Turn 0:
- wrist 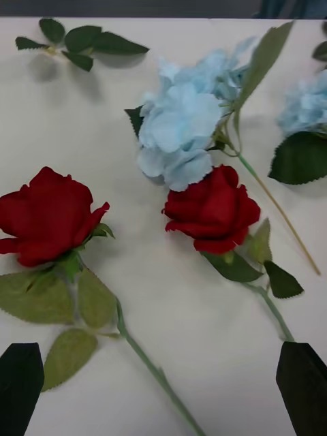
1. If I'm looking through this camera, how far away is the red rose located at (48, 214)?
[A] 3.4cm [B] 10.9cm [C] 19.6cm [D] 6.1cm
C
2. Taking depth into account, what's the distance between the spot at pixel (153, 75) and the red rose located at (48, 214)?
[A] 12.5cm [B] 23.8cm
B
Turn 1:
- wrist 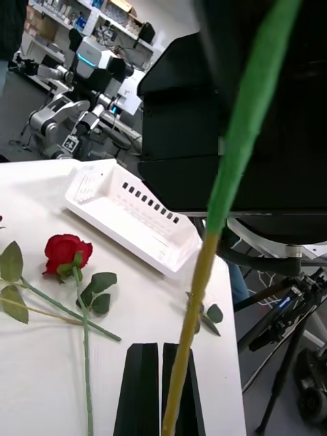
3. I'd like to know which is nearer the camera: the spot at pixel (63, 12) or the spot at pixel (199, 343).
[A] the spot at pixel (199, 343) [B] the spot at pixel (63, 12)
A
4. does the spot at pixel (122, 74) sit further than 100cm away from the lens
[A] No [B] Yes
B
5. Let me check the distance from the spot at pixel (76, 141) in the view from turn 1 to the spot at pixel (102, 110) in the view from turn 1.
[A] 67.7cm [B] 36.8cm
B
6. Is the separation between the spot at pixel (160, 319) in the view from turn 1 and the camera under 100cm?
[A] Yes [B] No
A
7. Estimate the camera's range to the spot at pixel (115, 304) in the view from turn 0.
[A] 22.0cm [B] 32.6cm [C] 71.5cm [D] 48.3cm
A
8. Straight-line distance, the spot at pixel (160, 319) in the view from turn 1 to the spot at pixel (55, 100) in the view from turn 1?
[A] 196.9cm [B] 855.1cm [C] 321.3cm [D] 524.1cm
A
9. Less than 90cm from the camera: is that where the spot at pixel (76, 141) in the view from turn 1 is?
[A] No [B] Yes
A
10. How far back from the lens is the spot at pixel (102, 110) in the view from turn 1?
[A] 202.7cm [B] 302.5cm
A
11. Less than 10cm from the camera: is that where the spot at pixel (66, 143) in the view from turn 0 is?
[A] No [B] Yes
A
